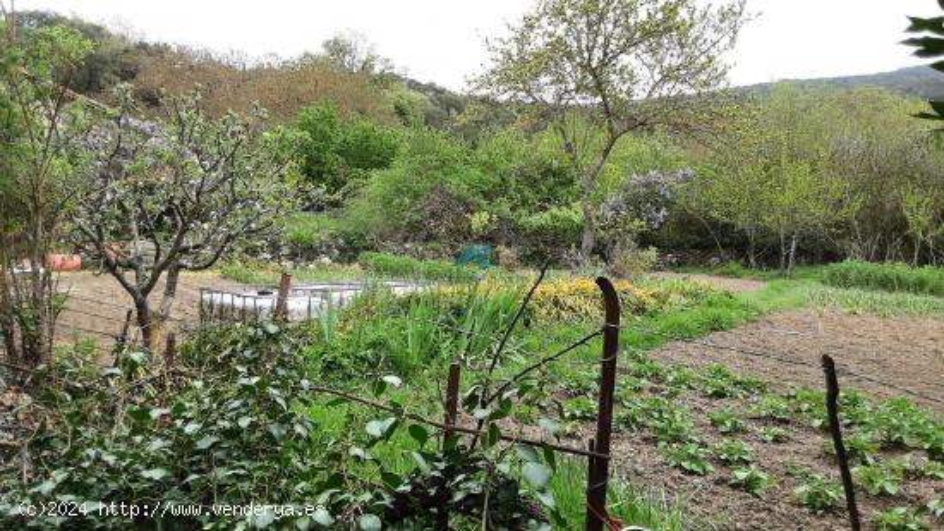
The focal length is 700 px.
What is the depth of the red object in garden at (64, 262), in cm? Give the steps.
Edge pixels: (47, 262), (82, 262)
Physical span ≈ 23.5 cm
Span in pixels = 82 - 47 = 35 px
Distance from the camera = focal length · physical span / span in pixels = 700 · 23.5 / 35 = 470.0 cm
